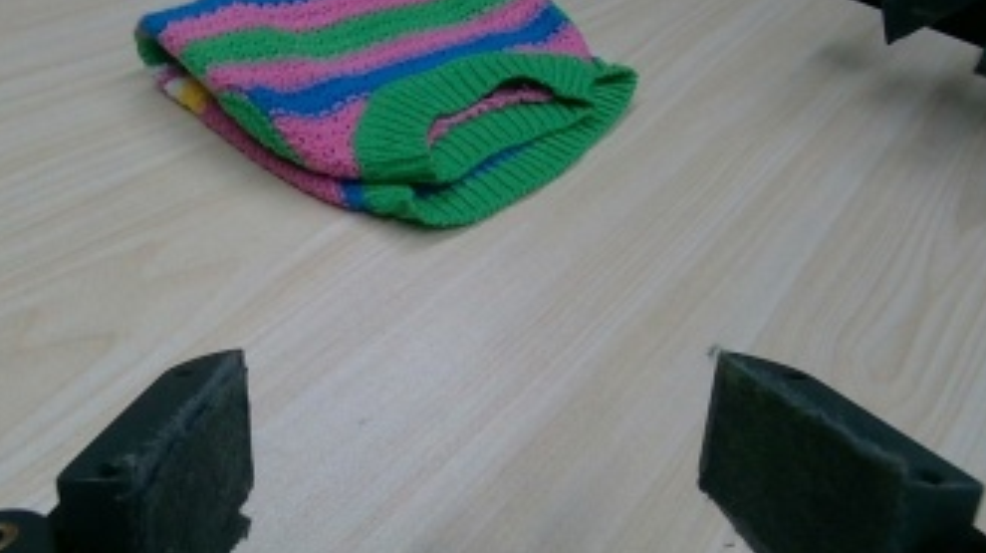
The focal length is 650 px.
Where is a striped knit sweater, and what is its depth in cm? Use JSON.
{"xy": [419, 103], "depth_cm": 23.3}
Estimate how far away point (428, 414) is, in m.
0.17
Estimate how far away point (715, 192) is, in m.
0.25
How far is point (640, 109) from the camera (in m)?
0.28
